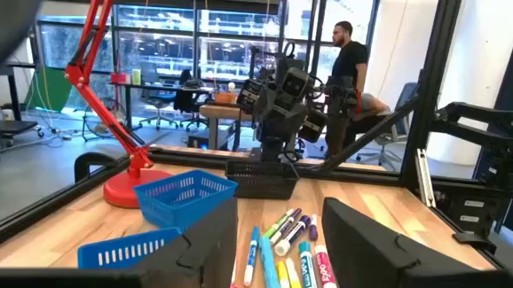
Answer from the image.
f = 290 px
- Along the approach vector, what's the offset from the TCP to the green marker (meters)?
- Looks like 0.307 m.
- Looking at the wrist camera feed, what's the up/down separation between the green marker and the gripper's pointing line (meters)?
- I'd say 0.211 m down.
